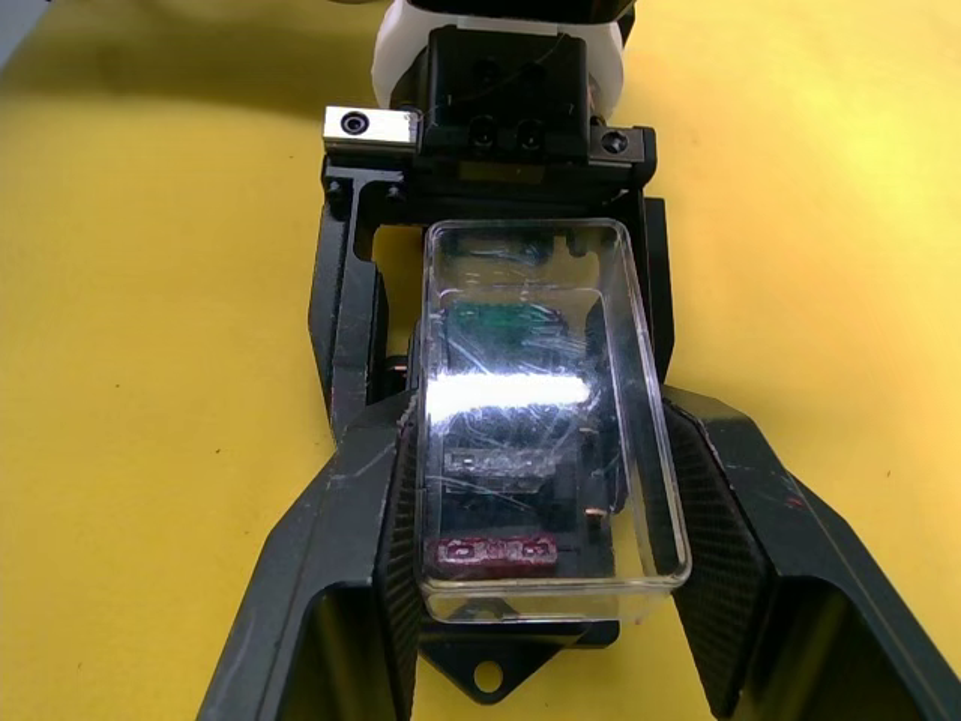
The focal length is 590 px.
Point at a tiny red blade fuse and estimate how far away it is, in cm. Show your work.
Position in the image: (478, 556)
Edge pixels: (436, 559), (557, 554)
Size in the image = √((557 - 436)² + (559 - 554)²) = 121 px
Real size ≈ 1.7 cm
Depth = focal length × real size / size in the image = 590 × 1.7 / 121 = 8.3 cm
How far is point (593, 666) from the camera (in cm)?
11.2
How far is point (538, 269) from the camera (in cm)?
11.2
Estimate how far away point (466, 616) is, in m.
0.085
